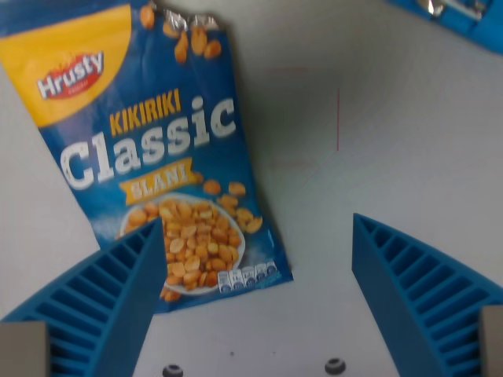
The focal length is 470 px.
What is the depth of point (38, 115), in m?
0.311
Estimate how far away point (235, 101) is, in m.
0.299
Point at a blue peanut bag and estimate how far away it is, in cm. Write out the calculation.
Location: (124, 84)
Edges: (58, 165), (240, 116)
Apparent size = sqrt((240 - 58)^2 + (165 - 116)^2) = 188 px
Actual size ≈ 12.9 cm
Distance = focal length * actual size / apparent size = 470 * 12.9 / 188 = 32.2 cm
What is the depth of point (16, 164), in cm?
35.0
